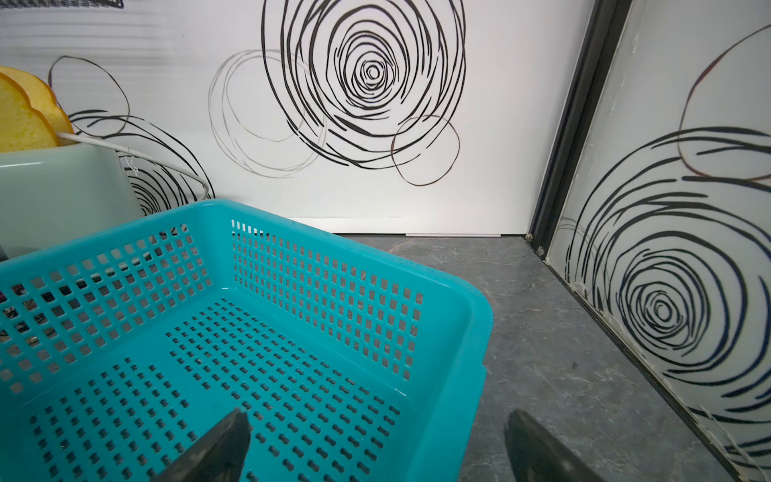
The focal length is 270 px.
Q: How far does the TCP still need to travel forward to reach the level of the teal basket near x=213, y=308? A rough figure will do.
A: 19 centimeters
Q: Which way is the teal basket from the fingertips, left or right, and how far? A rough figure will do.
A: 20 centimeters left
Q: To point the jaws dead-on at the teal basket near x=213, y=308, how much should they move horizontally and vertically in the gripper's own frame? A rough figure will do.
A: 20 centimeters left and 13 centimeters down
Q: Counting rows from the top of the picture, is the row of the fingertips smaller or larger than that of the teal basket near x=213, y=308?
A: larger
